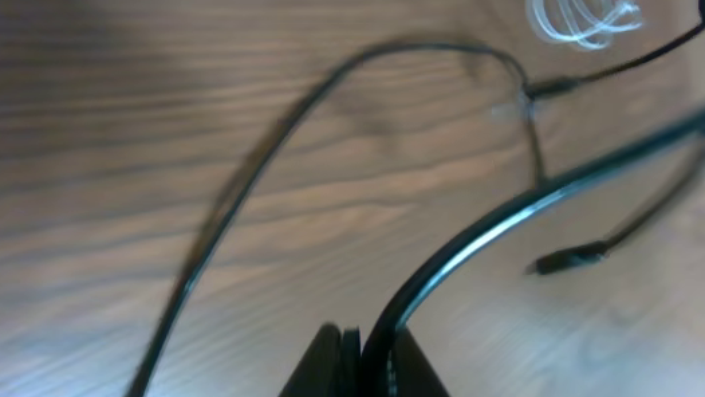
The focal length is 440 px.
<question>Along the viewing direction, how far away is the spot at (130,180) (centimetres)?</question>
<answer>around 18.2 centimetres</answer>
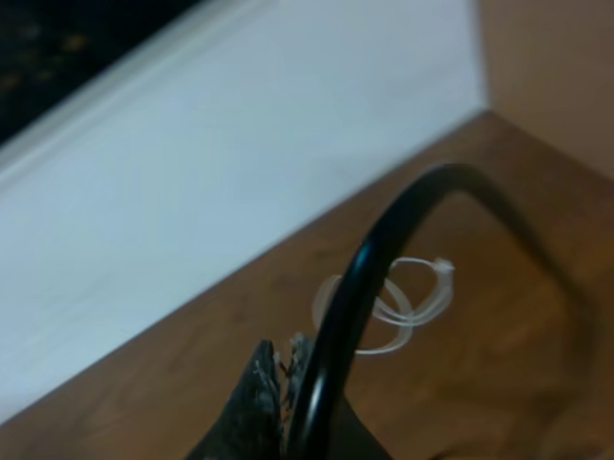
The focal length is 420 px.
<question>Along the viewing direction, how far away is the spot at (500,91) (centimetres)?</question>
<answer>around 69.2 centimetres</answer>
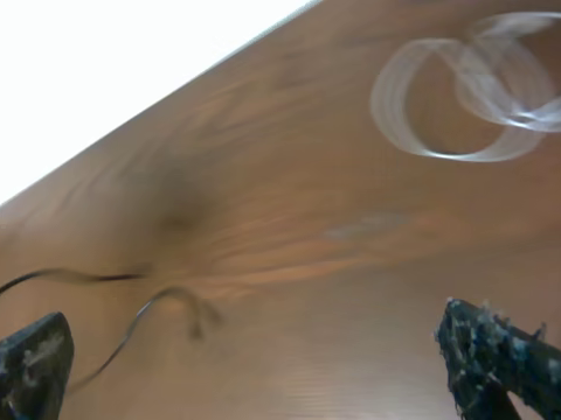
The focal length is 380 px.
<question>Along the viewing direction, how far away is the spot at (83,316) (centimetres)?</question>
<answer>around 63.4 centimetres</answer>
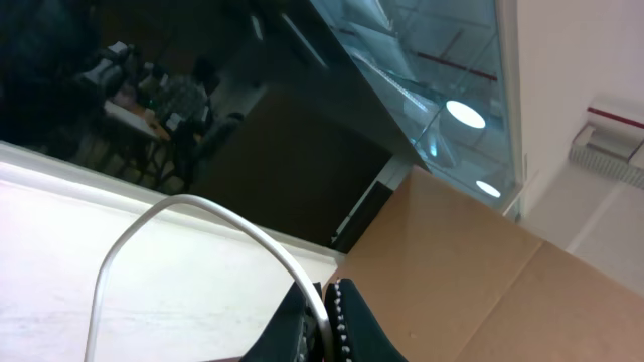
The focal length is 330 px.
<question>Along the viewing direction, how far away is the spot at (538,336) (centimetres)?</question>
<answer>around 76.4 centimetres</answer>
